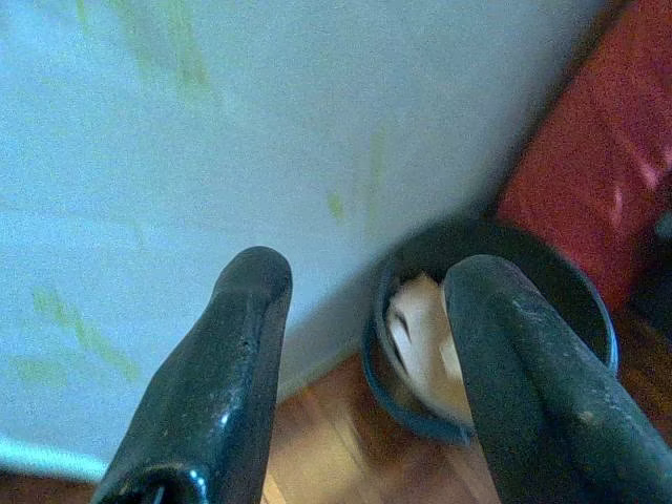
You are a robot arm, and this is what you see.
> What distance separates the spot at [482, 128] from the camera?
48.4 cm.
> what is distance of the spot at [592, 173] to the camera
49.2 cm.
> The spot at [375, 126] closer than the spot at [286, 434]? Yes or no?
Yes.
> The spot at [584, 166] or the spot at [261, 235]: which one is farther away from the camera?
The spot at [584, 166].
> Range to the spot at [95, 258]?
30.8 cm.
